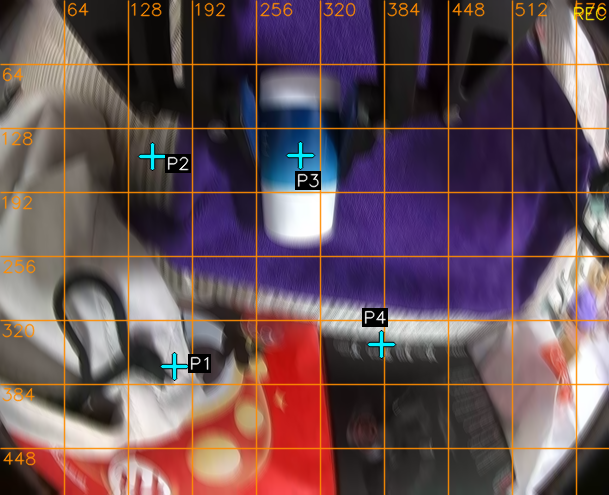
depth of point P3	8.9 cm
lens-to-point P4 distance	20.1 cm
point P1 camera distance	7.6 cm
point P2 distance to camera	12.1 cm
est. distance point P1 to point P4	18.9 cm
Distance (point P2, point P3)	10.0 cm
